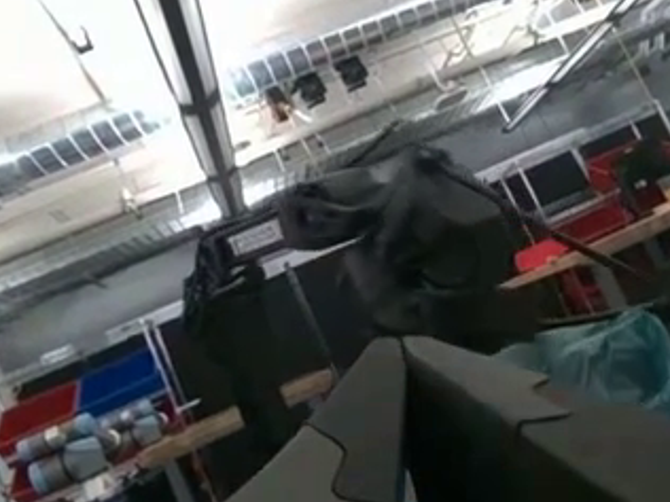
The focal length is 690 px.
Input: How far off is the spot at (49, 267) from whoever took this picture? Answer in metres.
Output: Approximately 4.953 m.
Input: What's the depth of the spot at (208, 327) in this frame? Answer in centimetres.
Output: Approximately 72.6 cm.
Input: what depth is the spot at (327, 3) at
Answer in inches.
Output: Approximately 171.8 in.
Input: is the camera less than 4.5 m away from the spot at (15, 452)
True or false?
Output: True.
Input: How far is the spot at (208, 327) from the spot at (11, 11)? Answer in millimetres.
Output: Approximately 3294 mm.
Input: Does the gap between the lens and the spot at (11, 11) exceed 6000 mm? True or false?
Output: False.
